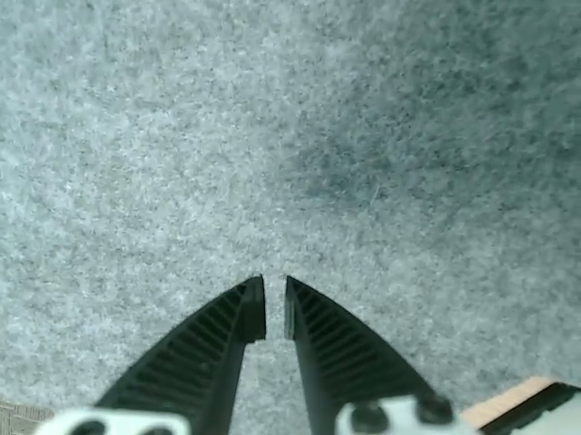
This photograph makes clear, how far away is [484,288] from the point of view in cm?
16.2

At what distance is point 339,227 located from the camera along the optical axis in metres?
0.159

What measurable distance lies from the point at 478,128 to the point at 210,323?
0.362ft

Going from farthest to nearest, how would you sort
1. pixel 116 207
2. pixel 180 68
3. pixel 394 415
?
pixel 116 207, pixel 180 68, pixel 394 415

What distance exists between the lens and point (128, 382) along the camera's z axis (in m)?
0.086

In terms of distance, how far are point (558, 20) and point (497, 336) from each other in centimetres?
11.7

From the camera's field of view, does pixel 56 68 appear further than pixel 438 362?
No

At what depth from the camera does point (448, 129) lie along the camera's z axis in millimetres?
143

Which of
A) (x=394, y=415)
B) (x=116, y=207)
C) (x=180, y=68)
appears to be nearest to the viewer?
(x=394, y=415)

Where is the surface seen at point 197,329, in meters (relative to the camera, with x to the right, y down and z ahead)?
(-0.024, 0.029, 0.105)

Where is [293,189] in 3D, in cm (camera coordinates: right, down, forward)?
(0.2, -1.1, 15.5)

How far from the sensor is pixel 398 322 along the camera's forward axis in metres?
0.171

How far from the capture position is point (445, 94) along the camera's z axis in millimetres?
140

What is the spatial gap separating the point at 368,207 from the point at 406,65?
0.051 m

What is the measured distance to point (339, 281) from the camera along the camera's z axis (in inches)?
6.56

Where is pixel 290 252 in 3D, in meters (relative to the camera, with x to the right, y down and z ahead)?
(0.001, 0.014, 0.164)

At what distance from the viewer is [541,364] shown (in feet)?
0.549

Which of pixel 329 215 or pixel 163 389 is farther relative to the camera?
pixel 329 215

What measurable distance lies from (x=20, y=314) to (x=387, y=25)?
193mm

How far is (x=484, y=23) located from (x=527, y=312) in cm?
10.9

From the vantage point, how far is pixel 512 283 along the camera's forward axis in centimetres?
16.0

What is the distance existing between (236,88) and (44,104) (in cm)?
7.2

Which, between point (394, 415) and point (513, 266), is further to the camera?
point (513, 266)
